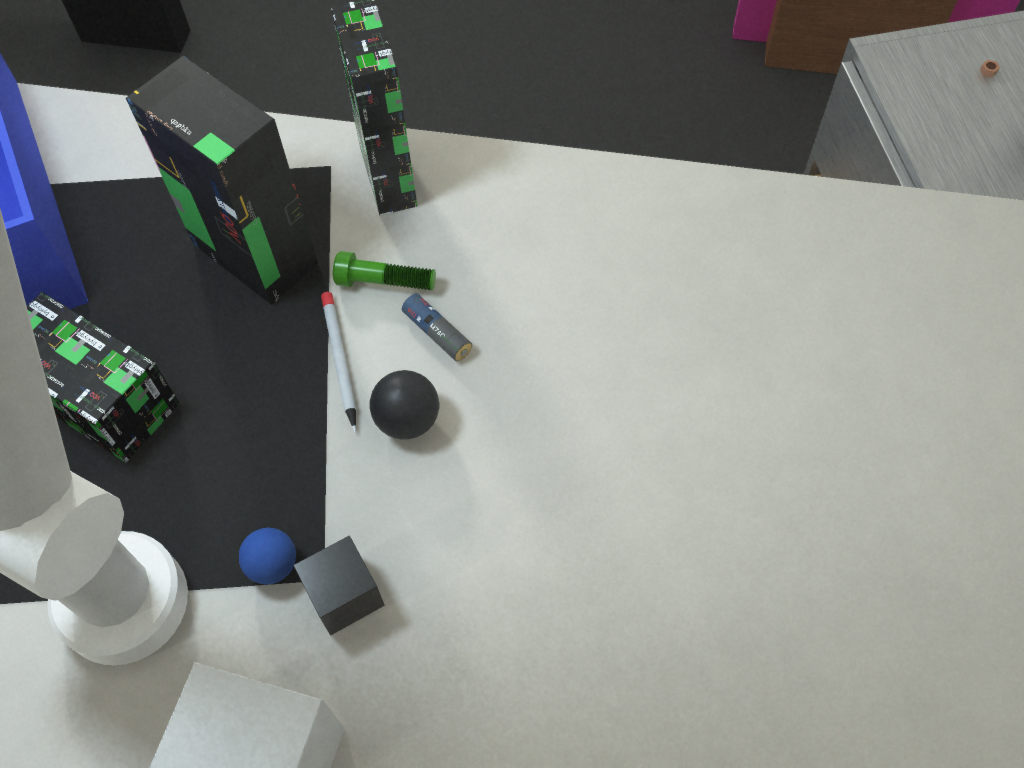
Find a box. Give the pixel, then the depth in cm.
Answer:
(376,104), 87.4 cm

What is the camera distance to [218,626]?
808mm

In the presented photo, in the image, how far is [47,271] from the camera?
901 mm

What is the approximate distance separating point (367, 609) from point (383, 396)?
166mm

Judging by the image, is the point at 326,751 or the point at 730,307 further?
the point at 730,307

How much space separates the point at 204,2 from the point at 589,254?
181.1 centimetres

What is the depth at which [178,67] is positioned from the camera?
0.83 meters

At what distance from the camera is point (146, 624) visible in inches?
30.42

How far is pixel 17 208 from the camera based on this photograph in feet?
3.29

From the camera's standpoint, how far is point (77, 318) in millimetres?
858

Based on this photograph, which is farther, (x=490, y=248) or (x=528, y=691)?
(x=490, y=248)

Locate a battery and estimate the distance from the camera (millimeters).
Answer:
[436, 327], 911 millimeters

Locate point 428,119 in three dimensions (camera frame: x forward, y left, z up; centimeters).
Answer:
(224.1, 17.6, 55.9)

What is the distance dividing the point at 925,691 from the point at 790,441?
0.709 ft

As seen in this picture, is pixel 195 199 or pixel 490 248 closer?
pixel 195 199

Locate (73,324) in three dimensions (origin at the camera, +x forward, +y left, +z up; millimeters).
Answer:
(855, 354, 48)

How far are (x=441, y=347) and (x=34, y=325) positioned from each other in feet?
1.08

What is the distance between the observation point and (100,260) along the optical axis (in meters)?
0.97

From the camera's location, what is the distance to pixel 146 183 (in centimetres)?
101.9
